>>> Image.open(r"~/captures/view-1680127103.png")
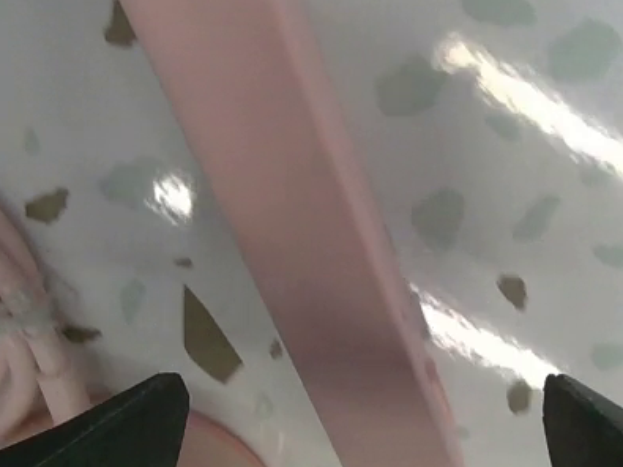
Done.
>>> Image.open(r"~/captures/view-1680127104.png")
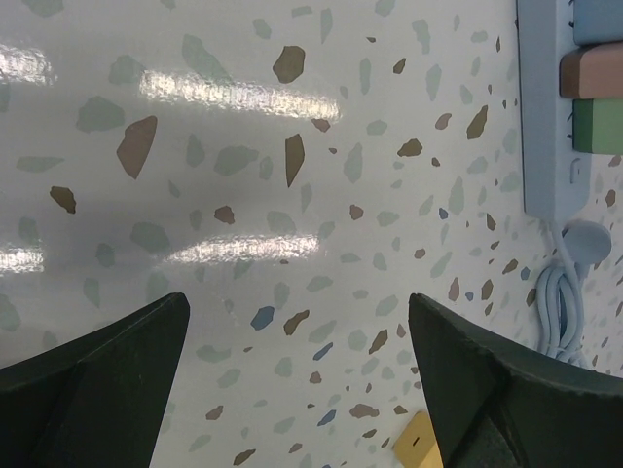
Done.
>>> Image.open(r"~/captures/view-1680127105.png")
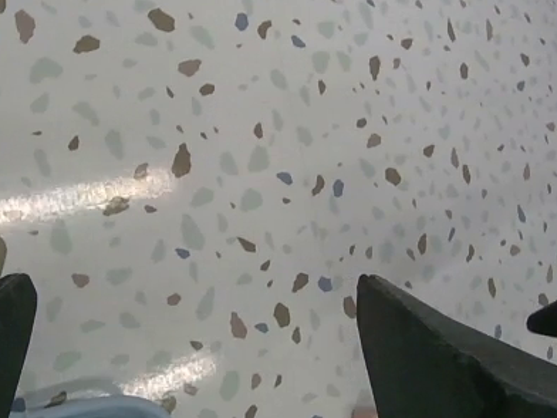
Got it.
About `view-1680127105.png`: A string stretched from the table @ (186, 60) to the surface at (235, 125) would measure 60 millimeters.
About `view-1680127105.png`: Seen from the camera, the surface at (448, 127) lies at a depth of 581 millimeters.
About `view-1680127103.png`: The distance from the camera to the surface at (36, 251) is 181 millimeters.
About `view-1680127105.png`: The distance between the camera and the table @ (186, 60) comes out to 395 millimeters.
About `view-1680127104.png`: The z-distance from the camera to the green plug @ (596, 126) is 245 millimeters.
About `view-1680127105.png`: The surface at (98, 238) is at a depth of 341 millimeters.
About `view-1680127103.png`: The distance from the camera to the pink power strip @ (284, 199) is 128 millimeters.
